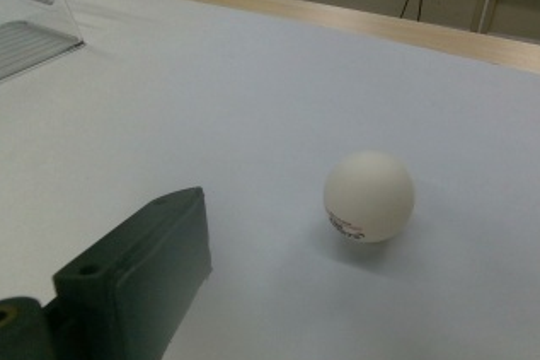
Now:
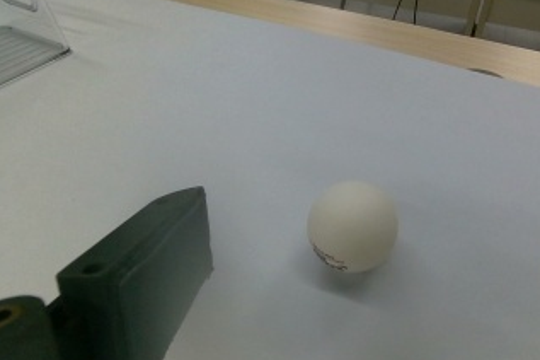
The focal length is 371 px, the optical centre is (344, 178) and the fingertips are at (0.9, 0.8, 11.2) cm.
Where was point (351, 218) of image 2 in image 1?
[368, 184]
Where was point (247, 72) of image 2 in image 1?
[257, 62]
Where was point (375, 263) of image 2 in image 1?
[392, 233]
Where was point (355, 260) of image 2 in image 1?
[372, 228]
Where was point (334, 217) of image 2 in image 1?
[352, 184]
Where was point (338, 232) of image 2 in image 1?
[356, 198]
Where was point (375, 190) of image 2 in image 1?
[391, 161]
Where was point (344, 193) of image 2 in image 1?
[361, 163]
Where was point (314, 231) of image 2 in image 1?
[331, 198]
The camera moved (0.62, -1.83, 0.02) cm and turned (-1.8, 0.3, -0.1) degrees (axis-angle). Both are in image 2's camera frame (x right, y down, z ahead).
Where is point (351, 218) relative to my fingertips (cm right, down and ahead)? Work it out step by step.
In image 1: (368, 184)
Lens distortion: small
Corrected for the turn = (368, 184) rotated by (1.8, -0.3, 0.1) degrees = (366, 172)
Parallax in y = 172 − 218 = -46 px
Pixels from centre = 172 − 178 = -6 px
Depth = (focal length × move down − pixels from centre × move ahead) / parallax = (371 × (-1.83) − (-6) × 0.02) / (-46) = (-678.93 − (-0.12)) / (-46) = -678.81 / (-46) = 14.8 cm
Right of the camera = (x − centre x) × depth / focal length = (351 − 344) × 14.8 / 371 = 0.3 cm
Down from the camera = (y − centre y) × depth / focal length = (218 − 178) × 14.8 / 371 = 1.6 cm
From the fingertips = (right, down, depth) − fingertips = (0.3, 1.6, 14.8) − (0.9, 0.8, 11.2) = (-0.6, 0.8, 3.6) cm
Between the fingers? no
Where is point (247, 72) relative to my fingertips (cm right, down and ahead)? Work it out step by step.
In image 1: (257, 62)
Lens distortion: small
Corrected for the turn = (257, 62) rotated by (1.8, -0.3, 0.1) degrees = (254, 49)
Parallax in y = 49 − 72 = -23 px
Pixels from centre = 49 − 178 = -129 px
Depth = (focal length × move down − pixels from centre × move ahead) / parallax = (371 × (-1.83) − (-129) × 0.02) / (-23) = (-678.93 − (-2.58)) / (-23) = -676.35 / (-23) = 29.4 cm
Right of the camera = (x − centre x) × depth / focal length = (247 − 344) × 29.4 / 371 = -7.7 cm
Down from the camera = (y − centre y) × depth / focal length = (72 − 178) × 29.4 / 371 = -8.4 cm
From the fingertips = (right, down, depth) − fingertips = (-7.7, -8.4, 29.4) − (0.9, 0.8, 11.2) = (-8.6, -9.2, 18.2) cm
Between the fingers? no
